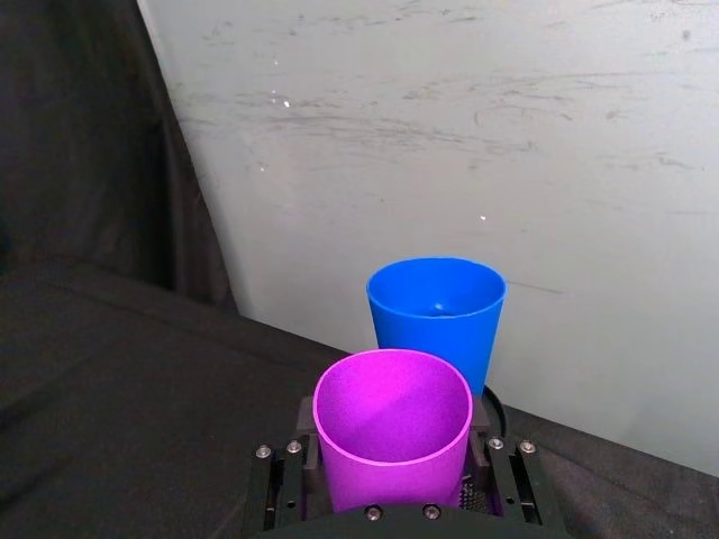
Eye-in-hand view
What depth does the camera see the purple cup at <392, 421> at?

Maybe 16.3 centimetres.

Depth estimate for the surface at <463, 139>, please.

The surface at <463, 139> sits about 55.1 centimetres away.

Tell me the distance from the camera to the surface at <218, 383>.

Around 41.9 centimetres.

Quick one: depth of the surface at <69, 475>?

The depth is 34.3 centimetres.

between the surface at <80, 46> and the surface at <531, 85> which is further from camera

The surface at <80, 46> is further.

